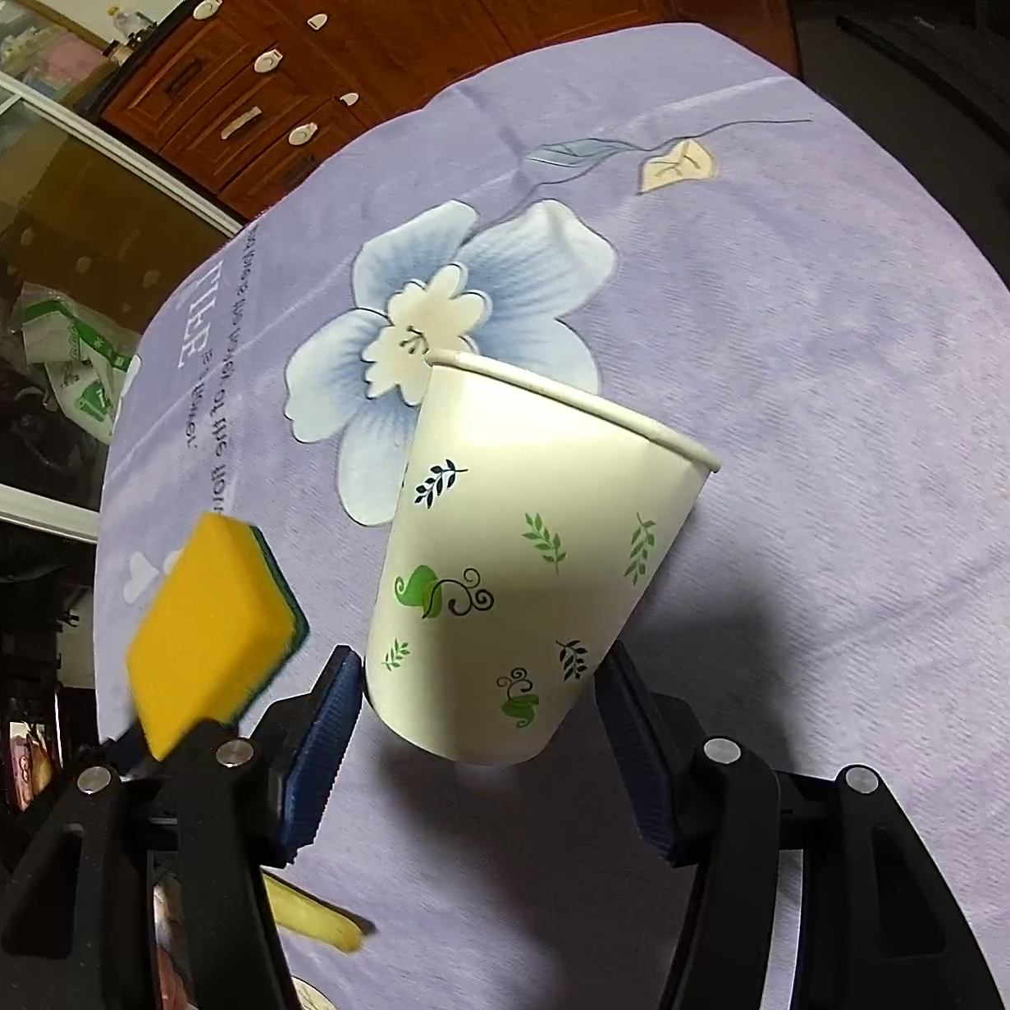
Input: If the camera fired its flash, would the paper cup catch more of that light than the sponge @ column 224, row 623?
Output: Yes.
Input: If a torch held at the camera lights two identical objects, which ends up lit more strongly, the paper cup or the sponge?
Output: The paper cup.
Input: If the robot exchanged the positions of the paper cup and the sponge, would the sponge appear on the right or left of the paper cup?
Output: Right.
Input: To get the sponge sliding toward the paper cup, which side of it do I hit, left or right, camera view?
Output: Left.
